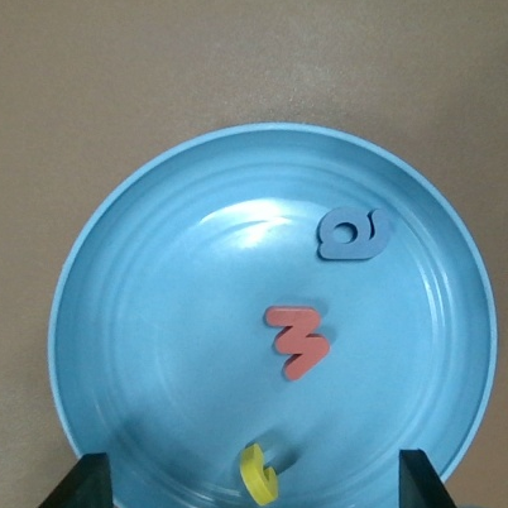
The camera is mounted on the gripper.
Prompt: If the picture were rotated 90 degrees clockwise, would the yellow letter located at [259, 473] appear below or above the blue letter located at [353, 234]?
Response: above

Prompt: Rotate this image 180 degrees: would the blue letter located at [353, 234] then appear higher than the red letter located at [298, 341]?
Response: no

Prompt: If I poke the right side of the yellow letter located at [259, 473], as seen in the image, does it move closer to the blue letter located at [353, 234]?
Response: no

